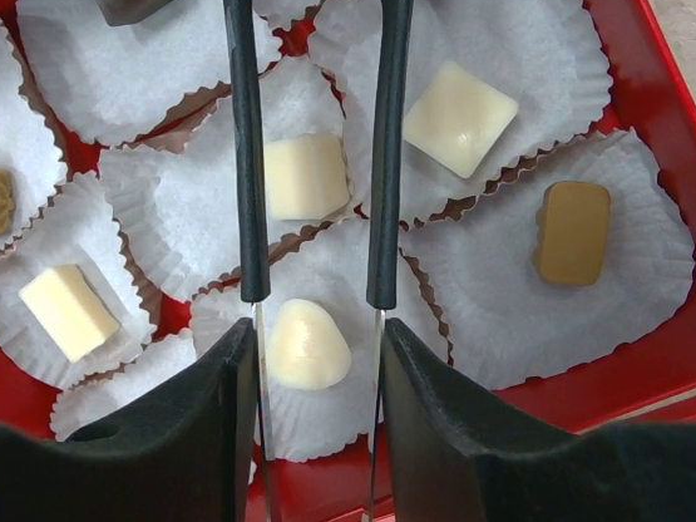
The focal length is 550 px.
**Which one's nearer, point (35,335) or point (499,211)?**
Point (499,211)

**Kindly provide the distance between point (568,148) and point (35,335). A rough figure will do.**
0.22 m

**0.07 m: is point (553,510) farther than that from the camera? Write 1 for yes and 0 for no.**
0

